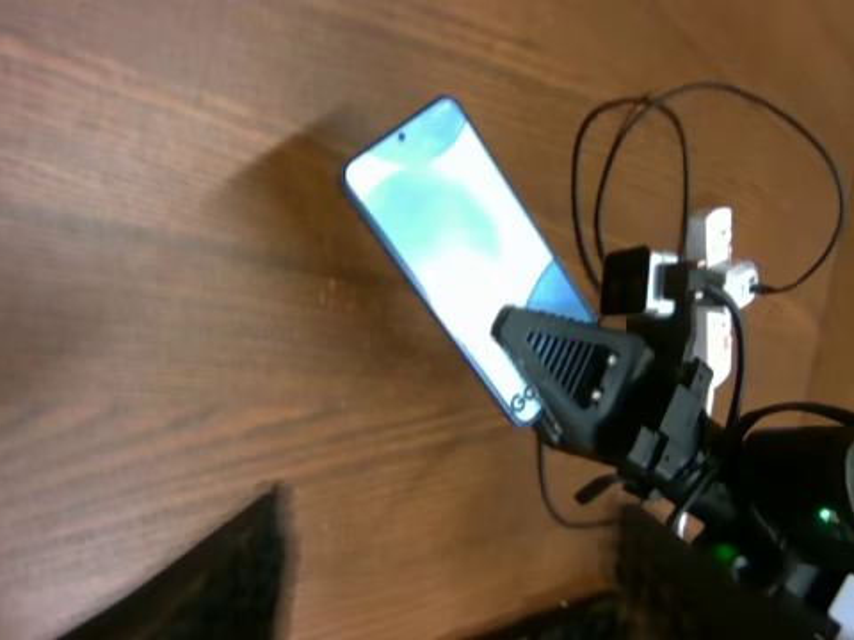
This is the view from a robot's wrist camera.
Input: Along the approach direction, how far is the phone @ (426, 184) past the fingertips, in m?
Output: 0.201 metres
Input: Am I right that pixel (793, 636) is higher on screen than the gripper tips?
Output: No
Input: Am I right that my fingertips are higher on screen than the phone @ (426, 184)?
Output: No
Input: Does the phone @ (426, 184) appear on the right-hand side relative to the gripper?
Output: No
